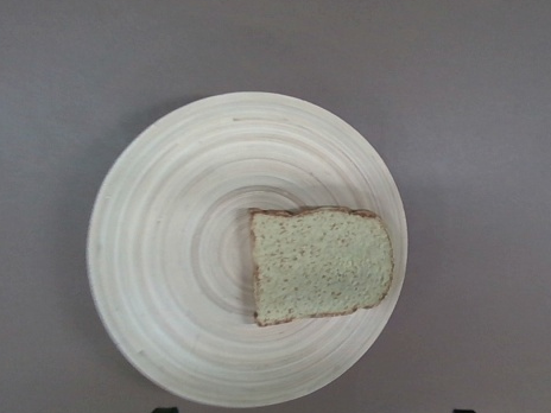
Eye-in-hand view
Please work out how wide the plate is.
About 303 mm
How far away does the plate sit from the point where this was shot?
About 425 mm
